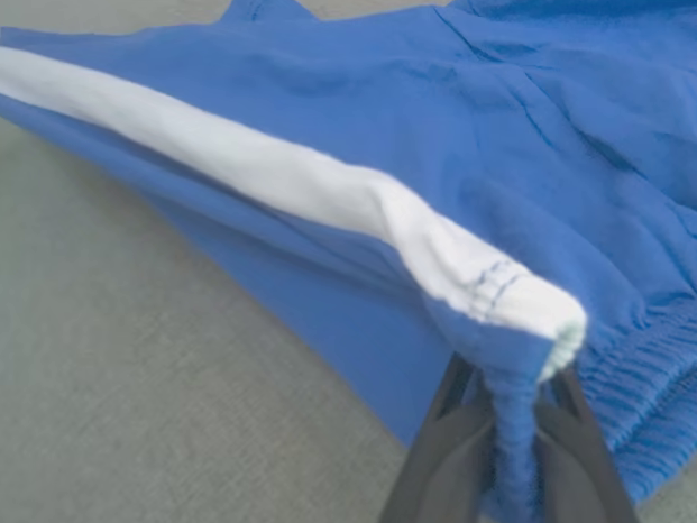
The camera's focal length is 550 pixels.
The depth of the spot at (204, 184) is 18 cm.
Between the spot at (120, 364) and the spot at (265, 512), the one that comes first in depth is the spot at (265, 512).
The estimated depth of the garment at (579, 140) from the camera is 19 cm.
Of the two, the spot at (8, 93) and the spot at (561, 194), the one nearest the camera is the spot at (561, 194).
The distance separating the garment at (579, 140) and the spot at (561, 194) is roughly 3 cm.
The camera's distance to the spot at (46, 372) comes out to 23 cm.
In the real scene, the spot at (8, 93) and the spot at (120, 364) are separated by 11 cm, point to point.
